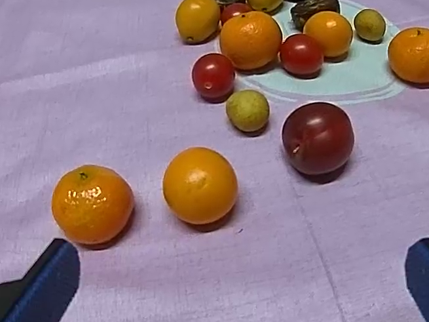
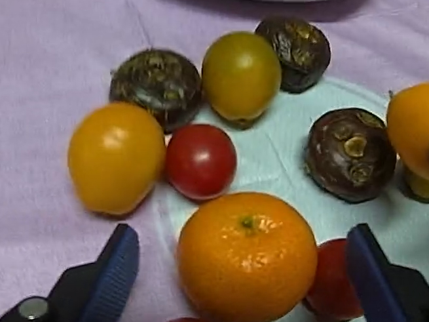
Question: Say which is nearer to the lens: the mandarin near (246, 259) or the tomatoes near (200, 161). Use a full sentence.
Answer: Looking at the mandarin near (246, 259) and the tomatoes near (200, 161), the camera sits closer to the mandarin.

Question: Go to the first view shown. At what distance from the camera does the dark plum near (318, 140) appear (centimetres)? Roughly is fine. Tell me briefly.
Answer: The depth of the dark plum near (318, 140) is 20cm.

